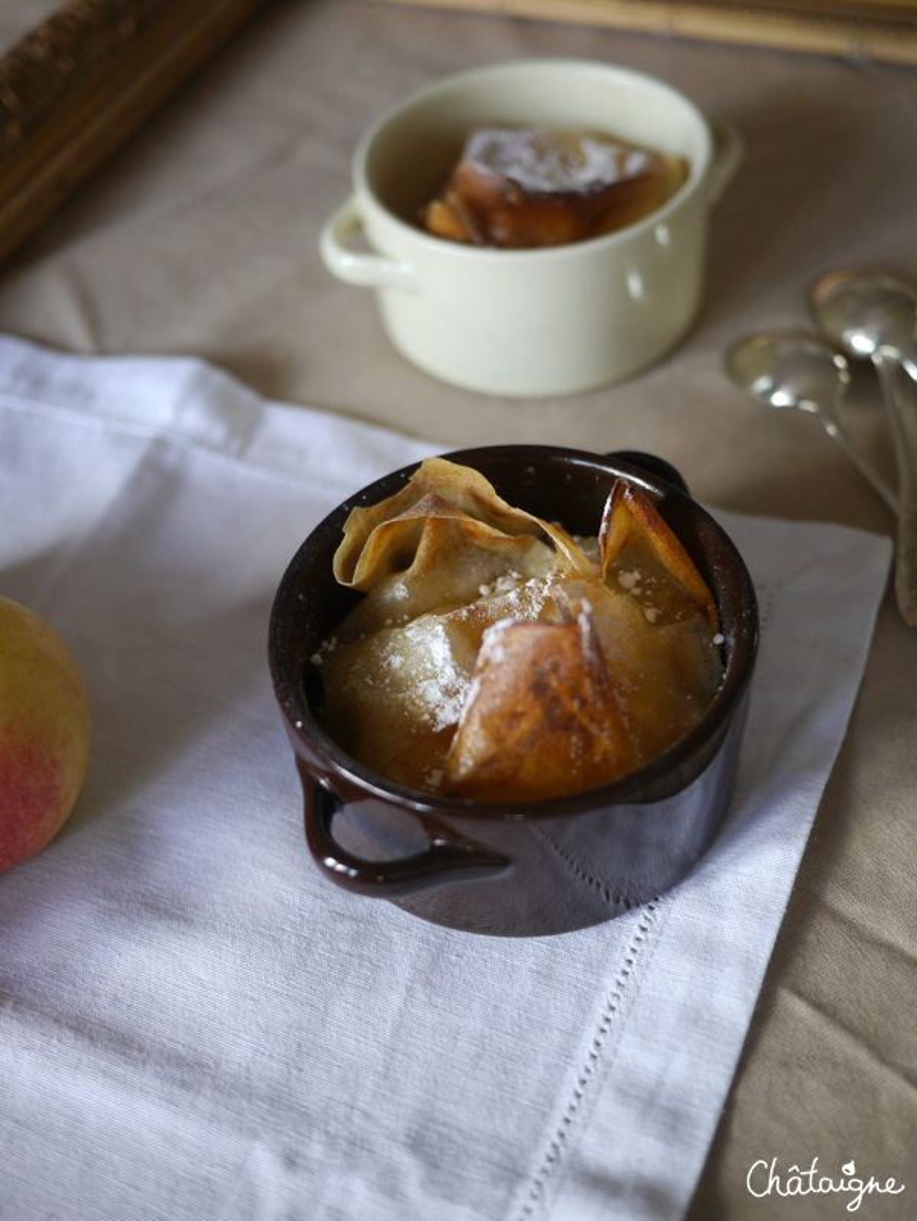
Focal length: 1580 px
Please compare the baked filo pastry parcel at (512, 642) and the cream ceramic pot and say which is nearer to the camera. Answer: the baked filo pastry parcel
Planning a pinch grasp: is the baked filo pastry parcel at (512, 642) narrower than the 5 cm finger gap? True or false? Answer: false
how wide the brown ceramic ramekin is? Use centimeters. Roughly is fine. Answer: 10 cm
